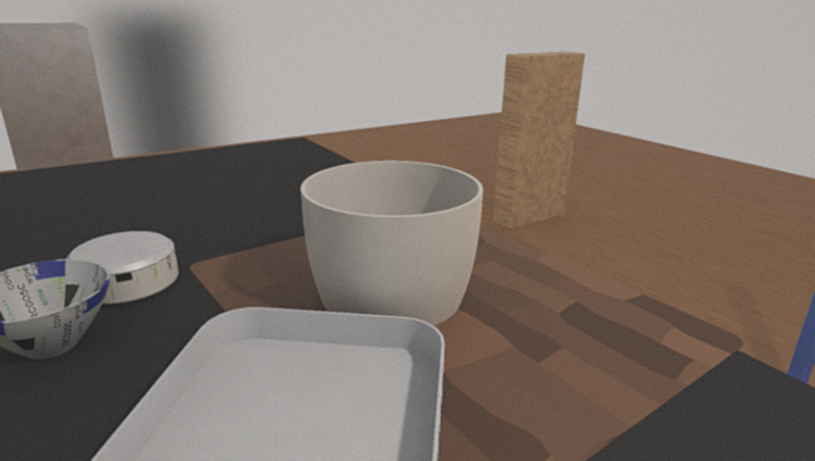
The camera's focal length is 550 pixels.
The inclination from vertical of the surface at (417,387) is 90°.
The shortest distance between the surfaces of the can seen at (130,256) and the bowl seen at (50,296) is 1.3 cm.
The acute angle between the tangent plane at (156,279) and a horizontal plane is 90°.
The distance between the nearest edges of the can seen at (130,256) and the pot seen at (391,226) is 12.5 cm.
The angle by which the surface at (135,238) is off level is 0°.
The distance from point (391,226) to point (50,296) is 27.1 cm.
